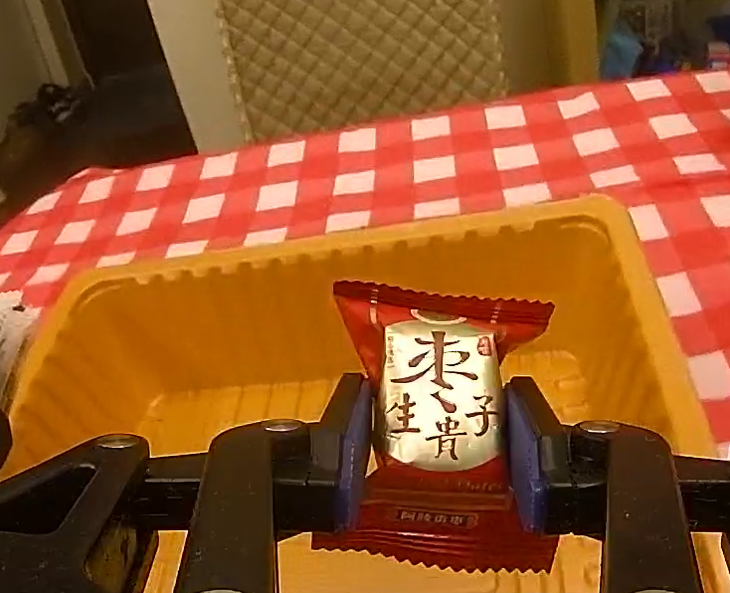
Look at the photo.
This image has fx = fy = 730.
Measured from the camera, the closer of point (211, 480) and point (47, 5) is point (211, 480).
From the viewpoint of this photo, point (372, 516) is 5 inches away.
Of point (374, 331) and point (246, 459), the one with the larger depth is point (374, 331).
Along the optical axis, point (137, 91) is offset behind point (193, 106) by 60 inches.
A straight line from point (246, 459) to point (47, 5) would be 132 inches long.
